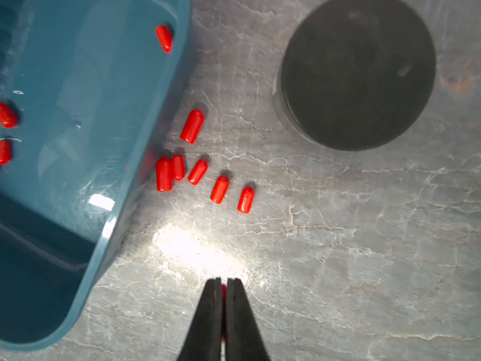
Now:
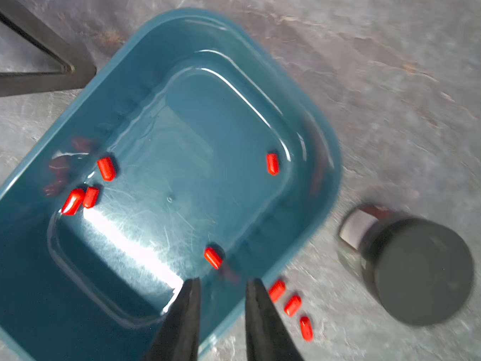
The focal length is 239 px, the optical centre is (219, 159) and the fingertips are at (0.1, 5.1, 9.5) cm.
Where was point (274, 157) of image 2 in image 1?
[164, 30]
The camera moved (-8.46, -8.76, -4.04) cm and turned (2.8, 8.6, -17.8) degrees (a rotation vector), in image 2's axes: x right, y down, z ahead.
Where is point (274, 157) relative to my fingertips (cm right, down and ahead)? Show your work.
Same point in image 1: (164, 30)
Lens distortion: small
Corrected for the turn = (164, 30) rotated by (-2.8, -8.6, 17.8) degrees = (169, 24)
Shift in y = 24 - 157 = -133 px
Pixels from centre = 24 - 159 = -135 px
Depth = (focal length × move down - pixels from centre × move ahead) / shift = (239 × (-8.76) - (-135) × (-4.04)) / (-133) = (-2093.64 - 545.4) / (-133) = -2639.04 / (-133) = 19.8 cm
Right of the camera = (x - centre x) × depth / focal length = (274 - 219) × 19.8 / 239 = 4.6 cm
Down from the camera = (y - centre y) × depth / focal length = (157 - 159) × 19.8 / 239 = -0.2 cm
From the fingertips = (right, down, depth) - fingertips = (4.6, -0.2, 19.8) - (0.1, 5.1, 9.5) = (4.5, -5.3, 10.3) cm
Is that point where the fingertips would close? no
